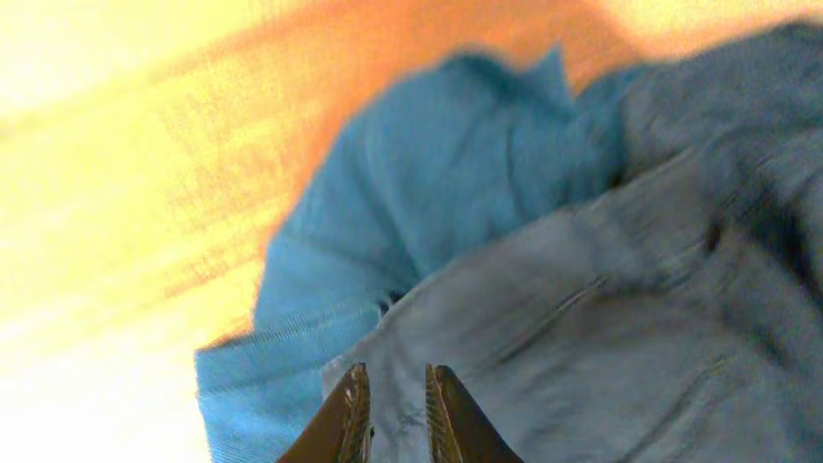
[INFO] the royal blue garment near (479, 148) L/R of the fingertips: right
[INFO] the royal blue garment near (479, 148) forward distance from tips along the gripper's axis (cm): 15
